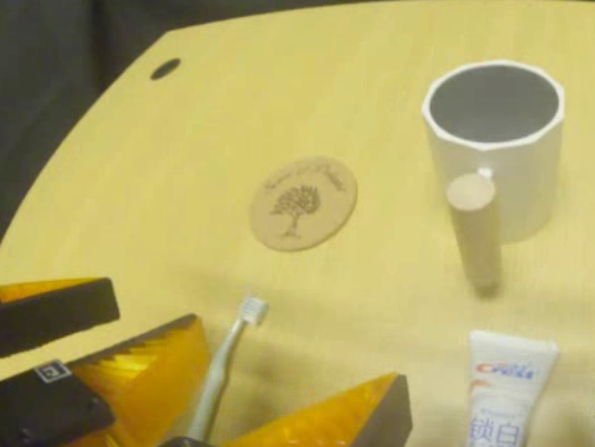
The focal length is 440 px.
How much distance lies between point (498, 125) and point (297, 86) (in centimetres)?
25.2

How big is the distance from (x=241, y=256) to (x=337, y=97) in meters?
0.193

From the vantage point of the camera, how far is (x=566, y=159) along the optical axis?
0.249m

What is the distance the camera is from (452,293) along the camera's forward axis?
23.4cm

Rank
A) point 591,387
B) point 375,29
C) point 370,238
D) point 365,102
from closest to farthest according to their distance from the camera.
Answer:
1. point 591,387
2. point 370,238
3. point 365,102
4. point 375,29

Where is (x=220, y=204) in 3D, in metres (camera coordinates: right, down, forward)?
(-0.068, -0.016, 0.363)

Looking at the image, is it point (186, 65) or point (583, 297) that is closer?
point (583, 297)

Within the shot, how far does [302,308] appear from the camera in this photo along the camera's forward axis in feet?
0.896

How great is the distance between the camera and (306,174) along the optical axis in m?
0.337

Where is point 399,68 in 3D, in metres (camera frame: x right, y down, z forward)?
(0.092, -0.173, 0.389)

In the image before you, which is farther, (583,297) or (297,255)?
(297,255)

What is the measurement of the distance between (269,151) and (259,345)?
0.624 ft

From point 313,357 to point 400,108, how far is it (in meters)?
0.240

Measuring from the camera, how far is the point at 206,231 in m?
0.352

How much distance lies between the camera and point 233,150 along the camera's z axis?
1.321ft

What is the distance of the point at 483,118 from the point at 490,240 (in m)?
0.102

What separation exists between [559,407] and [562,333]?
48mm

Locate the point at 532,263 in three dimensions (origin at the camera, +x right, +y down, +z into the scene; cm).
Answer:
(13.5, 2.9, 22.1)

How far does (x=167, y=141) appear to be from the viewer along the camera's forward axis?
1.533 feet

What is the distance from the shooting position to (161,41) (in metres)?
0.741

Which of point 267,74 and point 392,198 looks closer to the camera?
point 392,198

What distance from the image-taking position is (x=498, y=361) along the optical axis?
7.15 inches

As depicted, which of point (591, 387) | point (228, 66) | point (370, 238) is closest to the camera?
point (591, 387)
